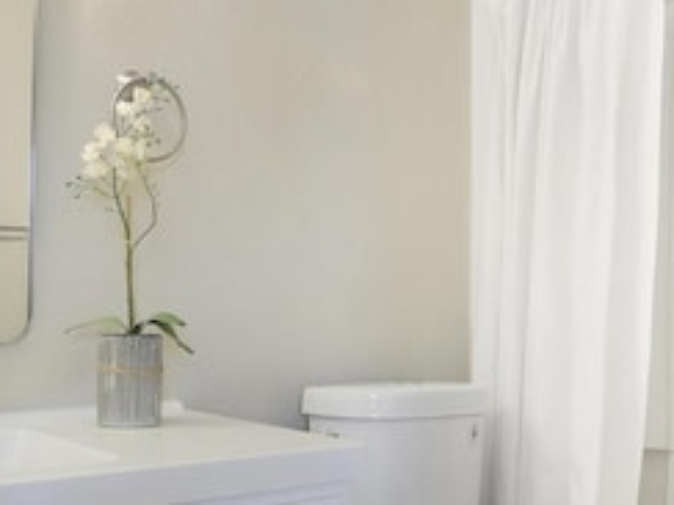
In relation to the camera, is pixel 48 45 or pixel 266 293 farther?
pixel 266 293

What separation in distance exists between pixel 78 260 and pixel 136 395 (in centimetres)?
30

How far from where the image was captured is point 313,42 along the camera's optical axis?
6.72 ft

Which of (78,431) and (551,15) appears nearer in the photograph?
(78,431)

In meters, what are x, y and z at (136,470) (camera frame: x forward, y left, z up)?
(1.09, 0.26, -0.28)

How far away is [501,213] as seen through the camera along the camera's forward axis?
7.33 ft

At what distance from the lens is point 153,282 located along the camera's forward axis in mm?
1738

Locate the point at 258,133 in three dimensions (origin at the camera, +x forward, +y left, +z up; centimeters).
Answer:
(193, 18, 26)

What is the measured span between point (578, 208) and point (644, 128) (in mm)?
216

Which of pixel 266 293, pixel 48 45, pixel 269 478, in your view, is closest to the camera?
pixel 269 478

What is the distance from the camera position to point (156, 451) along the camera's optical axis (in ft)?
4.11

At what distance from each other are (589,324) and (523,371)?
22 centimetres

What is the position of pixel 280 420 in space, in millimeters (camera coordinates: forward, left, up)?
(1942, 133, -381)

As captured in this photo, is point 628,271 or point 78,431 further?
point 628,271

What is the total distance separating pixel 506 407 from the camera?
215 cm

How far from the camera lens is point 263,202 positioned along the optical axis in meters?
1.93

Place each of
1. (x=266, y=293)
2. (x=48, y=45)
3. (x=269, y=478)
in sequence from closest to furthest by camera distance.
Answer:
(x=269, y=478) < (x=48, y=45) < (x=266, y=293)

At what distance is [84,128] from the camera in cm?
165

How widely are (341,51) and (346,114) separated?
150 millimetres

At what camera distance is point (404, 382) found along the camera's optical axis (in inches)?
86.3

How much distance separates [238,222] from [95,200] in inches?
13.5

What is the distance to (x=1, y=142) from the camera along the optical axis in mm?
1530

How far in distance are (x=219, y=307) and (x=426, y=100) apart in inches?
32.2
